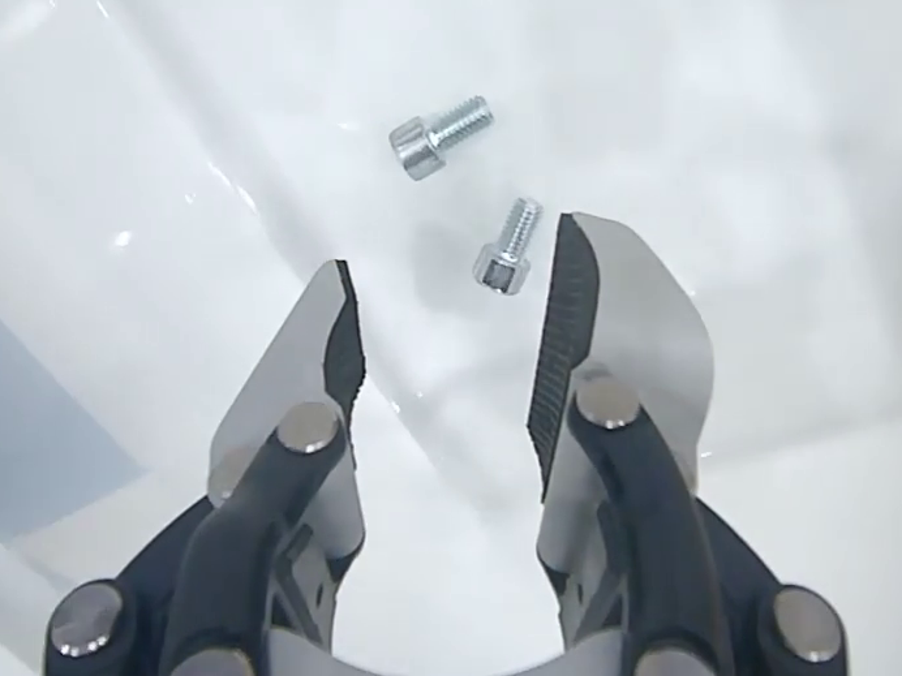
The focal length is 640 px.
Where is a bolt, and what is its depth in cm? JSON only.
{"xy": [511, 245], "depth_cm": 16.4}
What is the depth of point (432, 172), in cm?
15.8
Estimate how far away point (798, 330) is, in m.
0.166
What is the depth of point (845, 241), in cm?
15.2
